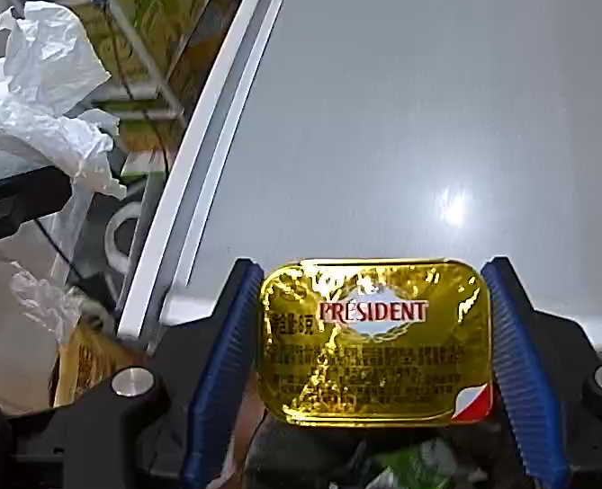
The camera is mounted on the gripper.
- which is deeper the spot at (265, 204) or the spot at (227, 332)
= spot at (265, 204)
- Estimate the camera's range to the spot at (372, 234). (in m) Leave out the unit.
= 0.339
- How much more depth does the spot at (360, 63) have than the spot at (579, 122)? (in m) Leave out the unit.
= 0.085
- I'd like the distance from the camera to the spot at (326, 146). (in m) Leave out the unit.
= 0.383
- the depth at the spot at (181, 482)? (in m) Leave out the unit.
= 0.072
